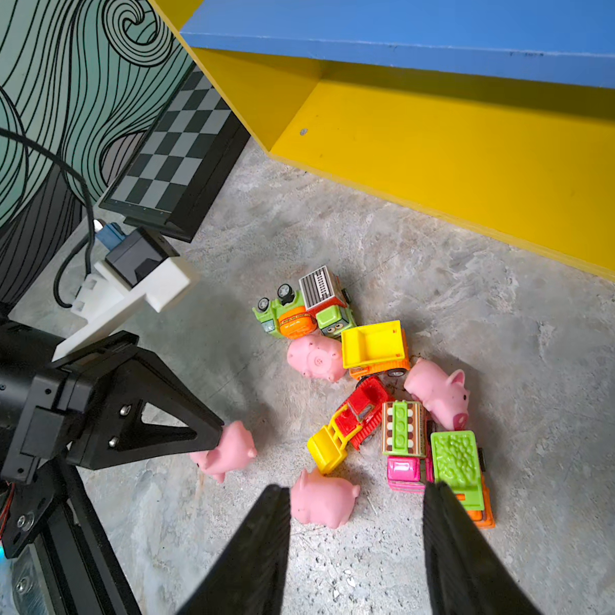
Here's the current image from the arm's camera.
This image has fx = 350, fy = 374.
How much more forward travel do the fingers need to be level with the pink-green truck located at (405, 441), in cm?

8.6 cm

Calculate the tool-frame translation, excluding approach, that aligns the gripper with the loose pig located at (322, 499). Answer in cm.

left by 1.8 cm, down by 11.0 cm

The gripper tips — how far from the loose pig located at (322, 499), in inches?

5.4 in

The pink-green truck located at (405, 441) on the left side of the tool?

no

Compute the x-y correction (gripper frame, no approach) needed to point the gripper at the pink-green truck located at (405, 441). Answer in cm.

right by 3.2 cm, down by 7.0 cm

